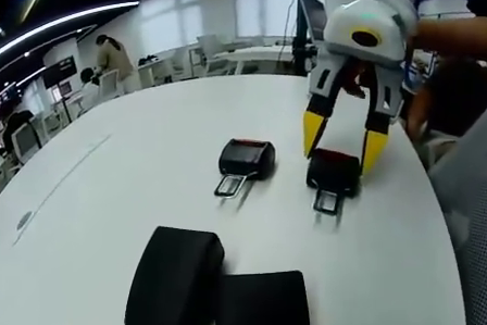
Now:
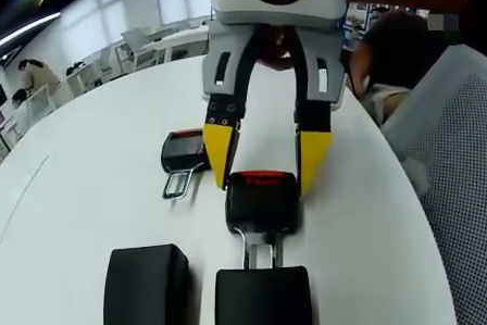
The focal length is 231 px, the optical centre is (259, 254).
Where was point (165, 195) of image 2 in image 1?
[217, 192]
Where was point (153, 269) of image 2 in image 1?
[191, 250]
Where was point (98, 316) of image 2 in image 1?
[125, 284]
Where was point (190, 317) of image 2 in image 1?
[212, 304]
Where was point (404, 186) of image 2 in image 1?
[440, 229]
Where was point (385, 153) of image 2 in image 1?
[427, 196]
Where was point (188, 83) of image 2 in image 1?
[255, 98]
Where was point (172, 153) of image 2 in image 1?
[230, 157]
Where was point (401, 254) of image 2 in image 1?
[424, 292]
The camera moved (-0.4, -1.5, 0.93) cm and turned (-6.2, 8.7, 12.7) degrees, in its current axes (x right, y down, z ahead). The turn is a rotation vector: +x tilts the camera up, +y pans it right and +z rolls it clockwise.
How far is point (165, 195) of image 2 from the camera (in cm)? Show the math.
Match in image 1: (217, 192)
Lens distortion: too large to triangulate
Depth by eye ≈ 18.6 cm
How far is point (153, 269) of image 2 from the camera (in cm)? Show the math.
Match in image 1: (191, 250)
Lens distortion: too large to triangulate
Depth by eye ≈ 13.0 cm
